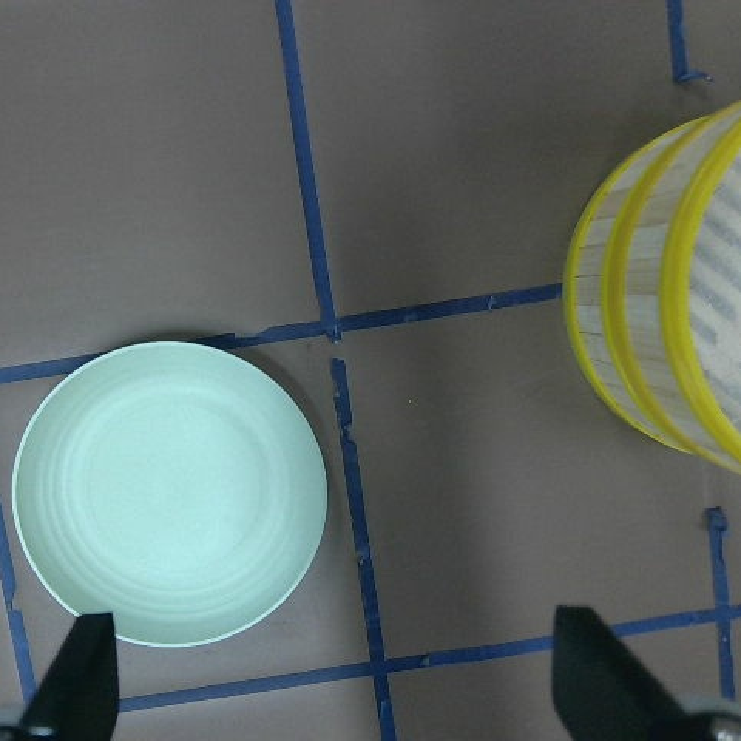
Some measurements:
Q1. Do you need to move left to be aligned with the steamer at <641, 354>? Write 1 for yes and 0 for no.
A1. 0

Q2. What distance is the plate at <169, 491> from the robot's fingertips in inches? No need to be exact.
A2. roughly 13 inches

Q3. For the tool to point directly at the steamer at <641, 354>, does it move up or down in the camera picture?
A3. up

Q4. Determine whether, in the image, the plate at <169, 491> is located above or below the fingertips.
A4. above

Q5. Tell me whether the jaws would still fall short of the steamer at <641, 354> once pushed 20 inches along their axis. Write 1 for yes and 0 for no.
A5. 0

